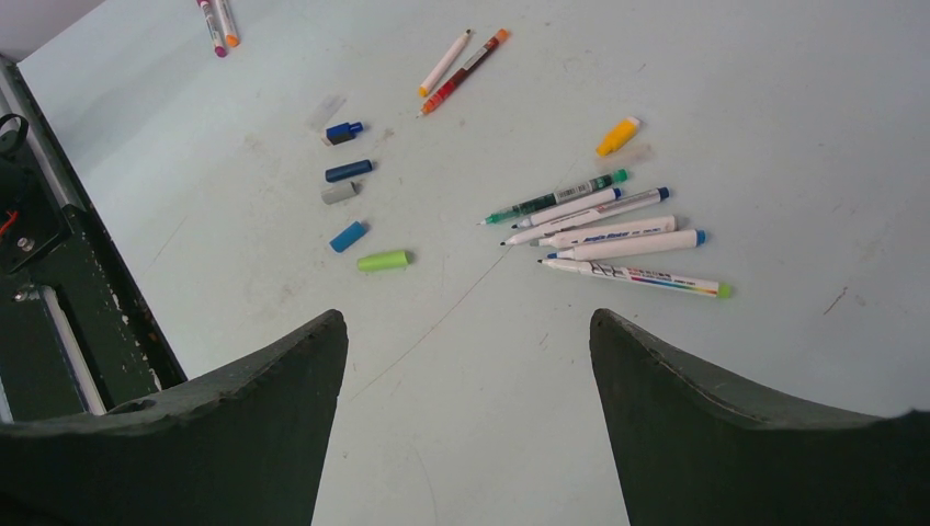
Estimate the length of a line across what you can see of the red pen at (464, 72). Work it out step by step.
Physical size ≈ 12.1 cm
Edges: (418, 117), (506, 31)
Apparent size = √((506 − 418)² + (117 − 31)²) = 123 px
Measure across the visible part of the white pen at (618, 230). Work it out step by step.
Physical size ≈ 10.6 cm
Edges: (531, 244), (675, 222)
Apparent size = √((675 − 531)² + (244 − 222)²) = 146 px
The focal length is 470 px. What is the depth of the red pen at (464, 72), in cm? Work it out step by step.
Distance = focal length × physical size ÷ apparent size = 470 × 12.1 ÷ 123 = 46.2 cm
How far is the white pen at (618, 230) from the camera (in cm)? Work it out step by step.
Distance = focal length × physical size ÷ apparent size = 470 × 10.6 ÷ 146 = 34.1 cm
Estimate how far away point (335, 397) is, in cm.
13.7
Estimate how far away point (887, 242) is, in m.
0.316
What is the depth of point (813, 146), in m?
0.353
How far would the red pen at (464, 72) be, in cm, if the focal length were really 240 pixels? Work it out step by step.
Distance = focal length × physical size ÷ apparent size = 240 × 12.1 ÷ 123 = 23.6 cm
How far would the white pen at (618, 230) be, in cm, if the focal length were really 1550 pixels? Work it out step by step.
Distance = focal length × physical size ÷ apparent size = 1550 × 10.6 ÷ 146 = 112.5 cm
